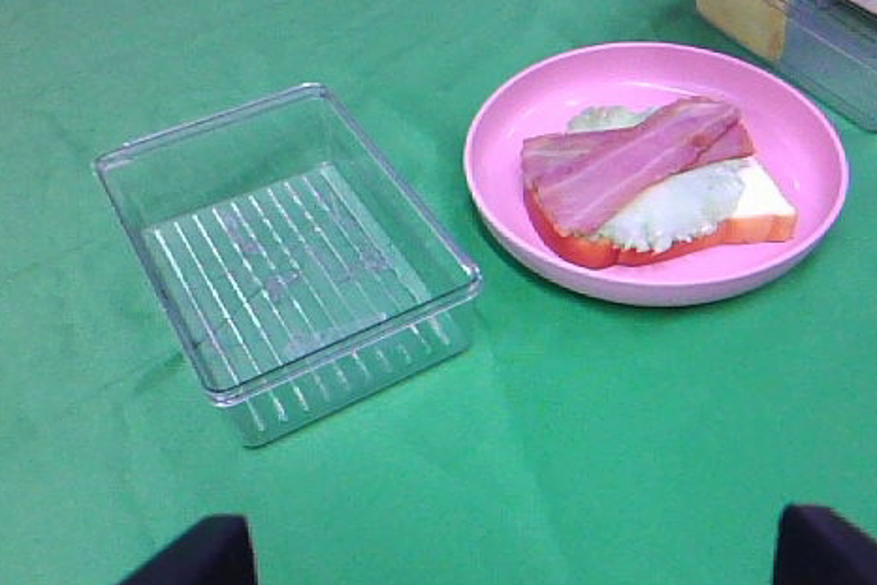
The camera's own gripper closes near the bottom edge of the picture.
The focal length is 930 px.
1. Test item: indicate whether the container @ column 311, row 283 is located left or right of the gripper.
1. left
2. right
1. left
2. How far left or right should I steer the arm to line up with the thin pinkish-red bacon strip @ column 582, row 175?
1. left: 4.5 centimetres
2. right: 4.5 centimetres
2. right: 4.5 centimetres
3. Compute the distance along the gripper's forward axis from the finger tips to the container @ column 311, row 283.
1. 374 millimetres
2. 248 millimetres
1. 374 millimetres
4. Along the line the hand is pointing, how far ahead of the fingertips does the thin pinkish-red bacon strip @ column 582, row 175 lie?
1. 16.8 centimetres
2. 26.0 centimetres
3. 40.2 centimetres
3. 40.2 centimetres
